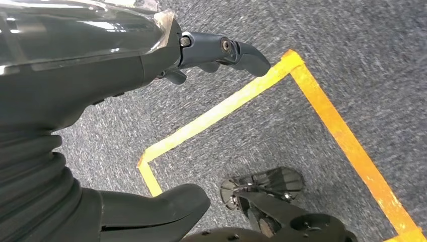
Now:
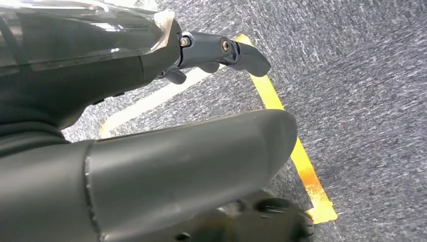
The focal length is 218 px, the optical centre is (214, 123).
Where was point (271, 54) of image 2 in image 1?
[325, 68]
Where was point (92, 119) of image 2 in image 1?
[128, 152]
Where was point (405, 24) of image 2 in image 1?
out of view
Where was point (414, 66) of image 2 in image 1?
out of view
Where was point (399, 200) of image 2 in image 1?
out of view
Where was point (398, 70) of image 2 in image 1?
out of view
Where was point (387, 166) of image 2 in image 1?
out of view
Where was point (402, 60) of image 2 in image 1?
out of view
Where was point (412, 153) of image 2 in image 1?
out of view
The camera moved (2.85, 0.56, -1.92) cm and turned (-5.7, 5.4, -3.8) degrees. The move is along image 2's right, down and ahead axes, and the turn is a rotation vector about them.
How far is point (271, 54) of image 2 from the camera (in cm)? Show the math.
In image 1: (325, 68)
Lens distortion: small
Without the rotation = (325, 68) rotated by (5.7, -5.4, 3.8) degrees = (307, 54)
Parallax in x = 307 - 271 = 36 px
Pixels from centre = 307 - 214 = 93 px
Depth = (focal length · move right - pixels from centre · move ahead) / parallax = (218 · 2.85 - 93 · (-1.92)) / 36 = (621.3 - (-178.56)) / 36 = 799.86 / 36 = 22.2 cm
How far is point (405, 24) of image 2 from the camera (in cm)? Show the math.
In image 1: out of view, so can't triangulate
Estimated depth ≈ 18.9 cm
